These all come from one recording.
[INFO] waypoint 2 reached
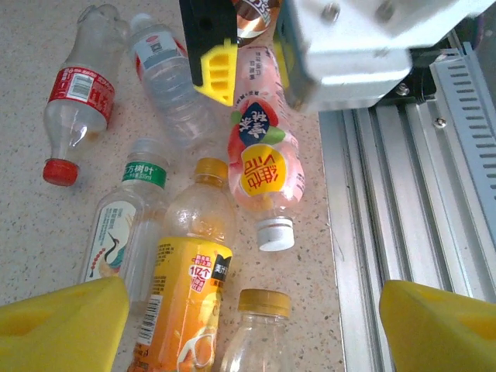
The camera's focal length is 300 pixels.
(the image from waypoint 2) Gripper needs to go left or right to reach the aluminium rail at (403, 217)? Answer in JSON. {"result": "right"}
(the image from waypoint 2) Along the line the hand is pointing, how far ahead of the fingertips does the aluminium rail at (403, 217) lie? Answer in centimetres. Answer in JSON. {"result_cm": 16.6}
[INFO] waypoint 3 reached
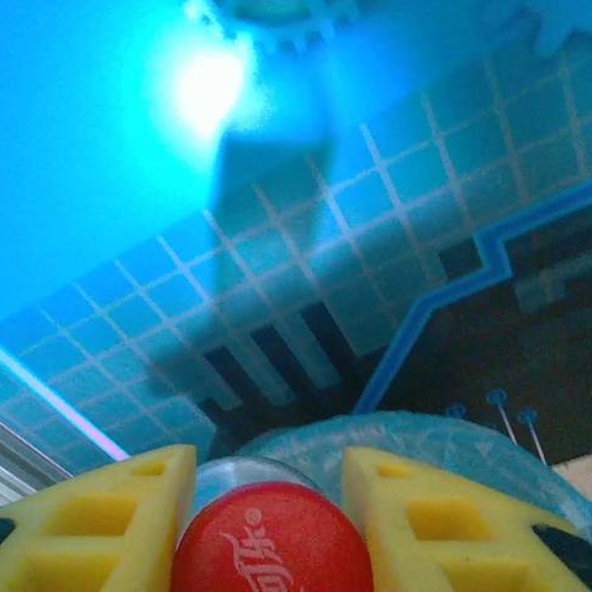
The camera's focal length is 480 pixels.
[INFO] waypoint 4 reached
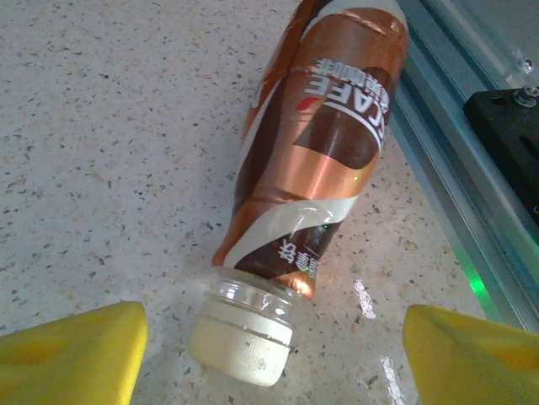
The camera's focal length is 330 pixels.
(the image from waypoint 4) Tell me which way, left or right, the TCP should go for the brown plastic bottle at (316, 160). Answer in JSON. {"result": "right"}
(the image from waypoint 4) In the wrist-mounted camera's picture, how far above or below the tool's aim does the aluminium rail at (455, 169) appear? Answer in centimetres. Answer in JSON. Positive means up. {"up_cm": 0.4}
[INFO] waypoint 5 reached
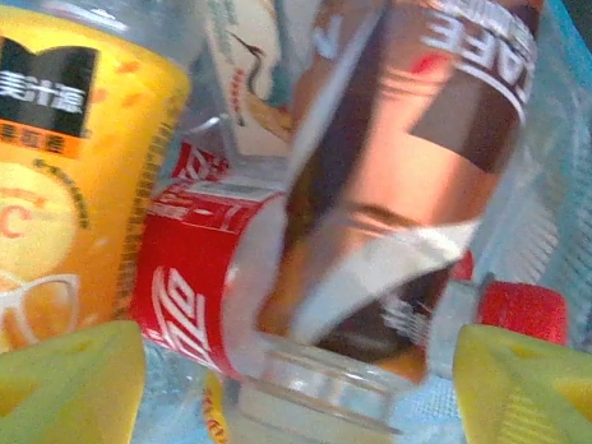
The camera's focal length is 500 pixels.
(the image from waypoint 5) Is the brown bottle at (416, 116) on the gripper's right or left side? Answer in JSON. {"result": "right"}
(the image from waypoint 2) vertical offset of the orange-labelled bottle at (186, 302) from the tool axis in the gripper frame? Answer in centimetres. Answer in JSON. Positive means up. {"up_cm": -9.9}
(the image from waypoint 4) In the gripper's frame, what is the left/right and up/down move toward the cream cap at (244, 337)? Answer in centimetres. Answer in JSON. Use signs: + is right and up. {"right_cm": -0.8, "up_cm": -0.2}
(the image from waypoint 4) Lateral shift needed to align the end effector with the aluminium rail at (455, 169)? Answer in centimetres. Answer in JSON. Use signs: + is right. {"right_cm": 10.4}
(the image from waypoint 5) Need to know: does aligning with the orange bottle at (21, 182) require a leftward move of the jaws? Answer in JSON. {"result": true}
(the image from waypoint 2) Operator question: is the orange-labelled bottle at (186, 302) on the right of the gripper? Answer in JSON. {"result": false}
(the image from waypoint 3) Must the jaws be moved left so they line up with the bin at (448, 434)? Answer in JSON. {"result": false}
